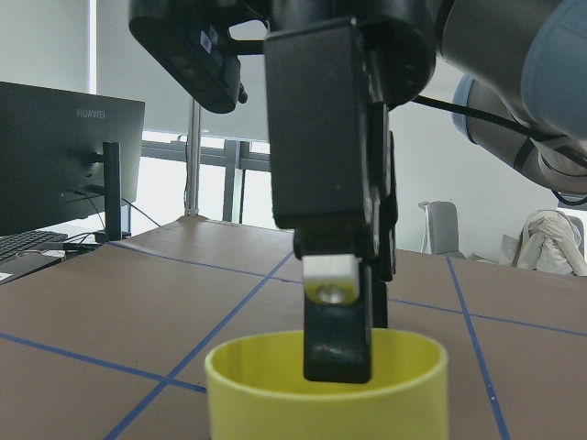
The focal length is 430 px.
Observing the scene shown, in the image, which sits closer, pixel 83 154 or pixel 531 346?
pixel 531 346

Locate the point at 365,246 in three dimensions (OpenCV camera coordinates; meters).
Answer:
(0.024, 0.008, 0.142)

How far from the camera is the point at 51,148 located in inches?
36.84

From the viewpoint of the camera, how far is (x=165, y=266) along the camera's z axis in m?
0.896

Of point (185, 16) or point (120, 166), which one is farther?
point (120, 166)

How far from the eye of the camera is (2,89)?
0.796 meters

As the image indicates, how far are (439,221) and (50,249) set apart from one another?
1.536 meters

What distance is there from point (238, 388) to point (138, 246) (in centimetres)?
95.1

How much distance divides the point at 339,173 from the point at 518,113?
22.9 cm

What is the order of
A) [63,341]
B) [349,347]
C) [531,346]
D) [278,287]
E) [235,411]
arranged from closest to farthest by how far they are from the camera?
1. [235,411]
2. [349,347]
3. [63,341]
4. [531,346]
5. [278,287]

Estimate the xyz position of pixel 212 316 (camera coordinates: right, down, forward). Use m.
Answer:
(-0.133, 0.156, 0.699)

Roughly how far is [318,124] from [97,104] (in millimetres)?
1088

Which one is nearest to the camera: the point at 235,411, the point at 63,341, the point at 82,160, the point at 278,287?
the point at 235,411

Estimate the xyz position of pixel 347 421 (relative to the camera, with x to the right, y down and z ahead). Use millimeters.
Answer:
(14, 51, 108)

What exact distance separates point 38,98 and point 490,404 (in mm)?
981

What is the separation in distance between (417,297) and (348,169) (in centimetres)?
79.3

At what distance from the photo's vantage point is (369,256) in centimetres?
14.7

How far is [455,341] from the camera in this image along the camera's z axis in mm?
698

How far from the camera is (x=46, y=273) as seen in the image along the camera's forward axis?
2.617ft

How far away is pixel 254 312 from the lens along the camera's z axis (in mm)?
730

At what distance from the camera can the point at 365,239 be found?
141 mm

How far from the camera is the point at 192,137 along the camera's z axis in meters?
1.257

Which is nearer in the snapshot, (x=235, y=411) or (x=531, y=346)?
(x=235, y=411)
